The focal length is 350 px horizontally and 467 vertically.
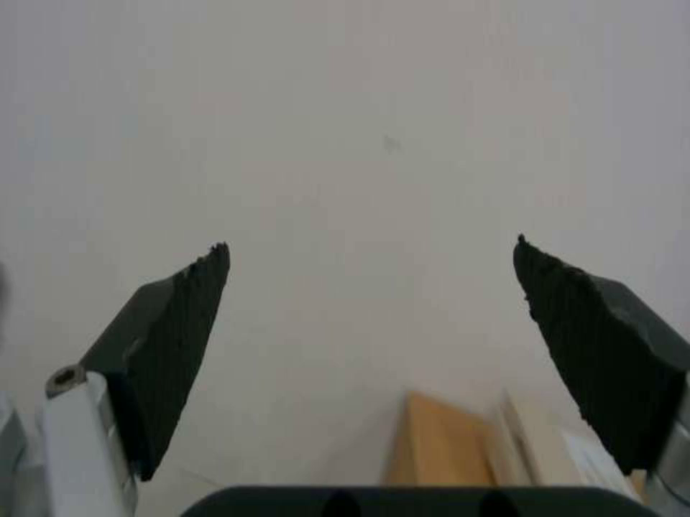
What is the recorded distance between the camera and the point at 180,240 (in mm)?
526

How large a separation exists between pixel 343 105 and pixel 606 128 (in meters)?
0.346

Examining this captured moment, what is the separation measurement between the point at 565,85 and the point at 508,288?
215 millimetres

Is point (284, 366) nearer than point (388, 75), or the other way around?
point (388, 75)

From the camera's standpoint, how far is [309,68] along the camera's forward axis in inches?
18.10

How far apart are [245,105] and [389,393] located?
1.290 feet

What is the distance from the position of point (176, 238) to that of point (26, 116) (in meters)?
0.236

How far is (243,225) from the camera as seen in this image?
0.515m

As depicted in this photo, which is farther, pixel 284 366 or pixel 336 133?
pixel 284 366

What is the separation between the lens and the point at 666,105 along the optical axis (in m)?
0.447

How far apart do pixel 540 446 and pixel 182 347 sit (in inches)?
16.49

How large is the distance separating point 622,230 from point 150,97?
66.8 centimetres

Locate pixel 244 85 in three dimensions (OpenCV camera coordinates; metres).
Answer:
(-0.135, -0.173, 0.469)

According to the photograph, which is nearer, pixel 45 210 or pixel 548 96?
pixel 548 96

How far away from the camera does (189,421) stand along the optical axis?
60.3 cm

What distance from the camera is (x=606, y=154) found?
0.465m

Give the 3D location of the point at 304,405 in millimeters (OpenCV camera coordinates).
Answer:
(-69, 184, 585)

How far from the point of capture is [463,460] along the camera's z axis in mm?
450

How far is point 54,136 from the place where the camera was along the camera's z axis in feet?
1.634

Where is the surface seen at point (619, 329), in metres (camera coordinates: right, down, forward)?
(0.065, 0.013, 0.083)

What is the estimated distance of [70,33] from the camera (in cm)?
46.5
